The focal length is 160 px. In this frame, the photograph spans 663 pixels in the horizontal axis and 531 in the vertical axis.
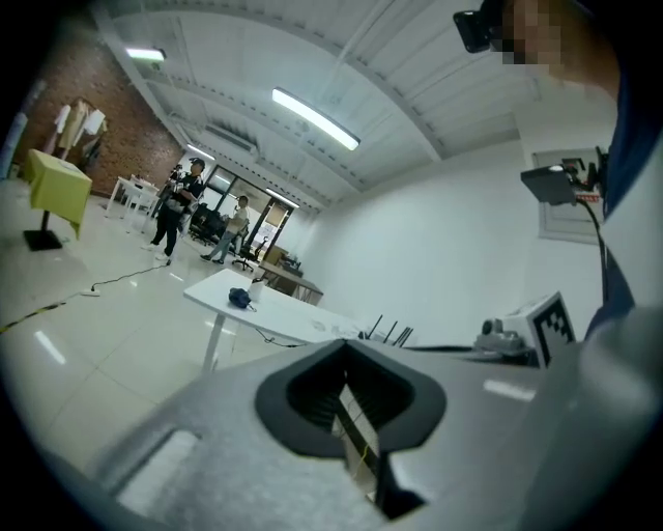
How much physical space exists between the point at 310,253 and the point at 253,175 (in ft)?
10.53

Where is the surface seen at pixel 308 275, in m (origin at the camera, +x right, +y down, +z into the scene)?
(-0.661, 0.241, 3.291)

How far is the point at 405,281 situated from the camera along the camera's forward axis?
1.26 meters

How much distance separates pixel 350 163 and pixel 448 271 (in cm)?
250.9

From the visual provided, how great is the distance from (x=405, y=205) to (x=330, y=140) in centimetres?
168.8

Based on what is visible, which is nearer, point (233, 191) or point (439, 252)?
point (439, 252)

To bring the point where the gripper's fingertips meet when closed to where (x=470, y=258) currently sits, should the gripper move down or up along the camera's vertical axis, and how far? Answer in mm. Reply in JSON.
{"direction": "up", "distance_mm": 89}

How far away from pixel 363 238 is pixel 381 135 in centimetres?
144.8

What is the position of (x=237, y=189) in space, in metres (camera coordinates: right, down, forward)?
(-3.146, -2.325, 4.082)

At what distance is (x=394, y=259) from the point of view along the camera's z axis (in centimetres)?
149.0

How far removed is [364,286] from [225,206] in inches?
198.12

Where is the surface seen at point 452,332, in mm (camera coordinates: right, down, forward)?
(676, 410, 773)

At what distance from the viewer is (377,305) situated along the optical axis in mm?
1391

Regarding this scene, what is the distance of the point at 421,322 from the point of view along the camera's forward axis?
3.215 ft

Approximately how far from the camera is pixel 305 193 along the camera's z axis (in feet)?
13.81

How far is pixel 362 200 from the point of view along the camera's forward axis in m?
2.86

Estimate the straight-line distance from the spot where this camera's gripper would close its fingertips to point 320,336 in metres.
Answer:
0.73

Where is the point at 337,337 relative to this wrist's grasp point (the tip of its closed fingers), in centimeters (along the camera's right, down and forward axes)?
(-1.9, 36.8, 73.6)

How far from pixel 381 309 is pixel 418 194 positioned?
1359 mm

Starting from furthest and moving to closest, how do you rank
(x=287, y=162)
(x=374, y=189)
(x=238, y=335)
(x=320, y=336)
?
(x=287, y=162), (x=374, y=189), (x=238, y=335), (x=320, y=336)

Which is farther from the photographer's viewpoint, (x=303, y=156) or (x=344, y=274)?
(x=303, y=156)

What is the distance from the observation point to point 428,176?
5.213 ft

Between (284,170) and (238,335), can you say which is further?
(284,170)

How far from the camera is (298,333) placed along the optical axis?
26.76 inches

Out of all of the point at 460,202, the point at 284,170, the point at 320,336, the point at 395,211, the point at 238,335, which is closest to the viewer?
the point at 320,336

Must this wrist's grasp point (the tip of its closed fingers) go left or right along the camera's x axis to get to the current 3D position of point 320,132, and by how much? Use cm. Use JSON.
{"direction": "left", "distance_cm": 30.7}

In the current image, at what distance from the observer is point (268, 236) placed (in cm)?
445.2
